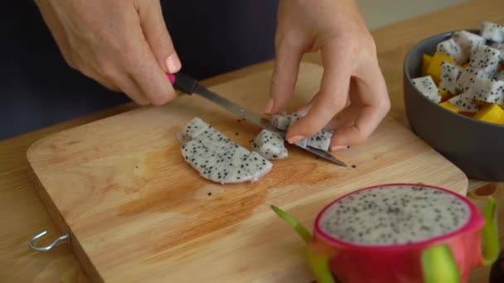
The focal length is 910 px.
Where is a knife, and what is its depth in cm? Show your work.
Pixel: (237, 109)
Endpoints: (167, 74), (345, 165)
Span in pixels = √((345 − 167)² + (165 − 74)²) = 200 px
Physical span ≈ 14.5 cm
Distance = focal length × physical span / span in pixels = 910 × 14.5 / 200 = 66.0 cm
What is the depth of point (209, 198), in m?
0.603
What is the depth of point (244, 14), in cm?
77.5
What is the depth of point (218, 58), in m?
0.791
